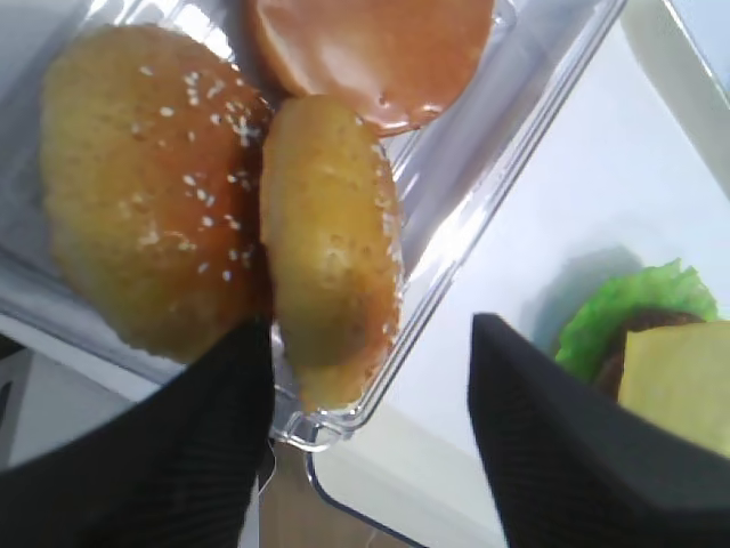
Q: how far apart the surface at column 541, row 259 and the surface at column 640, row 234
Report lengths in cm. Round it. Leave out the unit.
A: 7
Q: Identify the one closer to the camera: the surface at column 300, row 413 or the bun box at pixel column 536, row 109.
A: surface at column 300, row 413
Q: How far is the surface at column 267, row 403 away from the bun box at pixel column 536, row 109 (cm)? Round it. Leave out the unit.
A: 18
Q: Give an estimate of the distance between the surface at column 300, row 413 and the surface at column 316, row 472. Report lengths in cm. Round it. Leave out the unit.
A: 5
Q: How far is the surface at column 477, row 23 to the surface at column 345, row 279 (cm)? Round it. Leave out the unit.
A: 13
